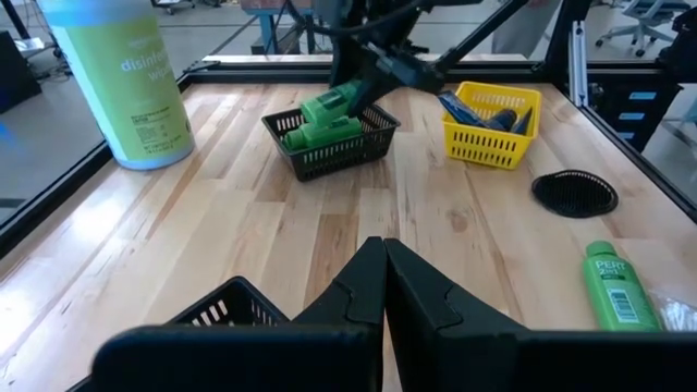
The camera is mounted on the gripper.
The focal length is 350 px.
What's the distance from my viewpoint to the black basket seen at [326, 152], in inches? Digits only. 16.8
need distance pixel [180, 294] to the black basket seen at [326, 152]
(in inches) Digits only. 8.6
From pixel [278, 193], how far is pixel [44, 330], in inches? Digits only. 9.8
Which sits in front relative to the camera, pixel [428, 209] or pixel [230, 107]? pixel [428, 209]
Work out how far pixel [180, 294] is from the camera's viewpoint. (in inches) Digits only. 12.6
How much distance separates the camera from pixel [44, 330], in inches? Digits only. 11.6
